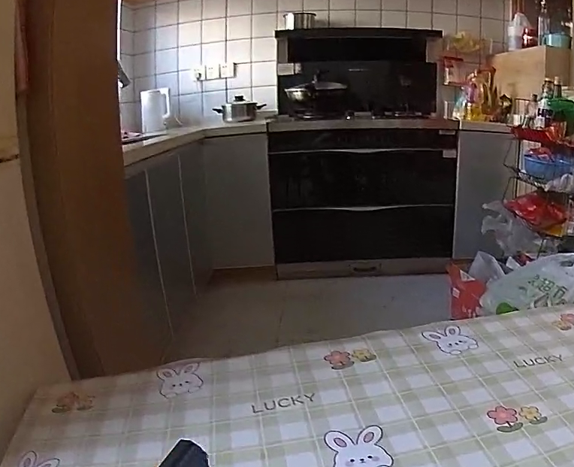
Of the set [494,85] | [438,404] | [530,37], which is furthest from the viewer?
[494,85]

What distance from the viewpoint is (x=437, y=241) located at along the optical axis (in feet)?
7.561

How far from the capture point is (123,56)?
257.9 centimetres

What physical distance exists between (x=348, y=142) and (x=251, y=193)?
531 millimetres

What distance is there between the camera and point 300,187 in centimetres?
227.9

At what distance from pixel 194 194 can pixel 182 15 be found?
1.294 m

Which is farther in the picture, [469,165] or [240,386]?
[469,165]

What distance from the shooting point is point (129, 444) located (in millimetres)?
563

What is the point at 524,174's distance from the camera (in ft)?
5.507

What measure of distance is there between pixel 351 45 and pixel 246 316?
1.590m

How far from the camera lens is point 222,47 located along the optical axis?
2.648m

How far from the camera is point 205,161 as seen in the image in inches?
88.90

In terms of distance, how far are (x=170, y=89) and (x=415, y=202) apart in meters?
1.639

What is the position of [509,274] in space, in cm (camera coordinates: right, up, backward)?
(83.4, -14.2, -159.5)

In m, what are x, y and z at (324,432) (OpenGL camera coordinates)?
(0.043, -0.254, -0.556)

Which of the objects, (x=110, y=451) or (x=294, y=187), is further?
(x=294, y=187)

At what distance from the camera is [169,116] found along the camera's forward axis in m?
2.629
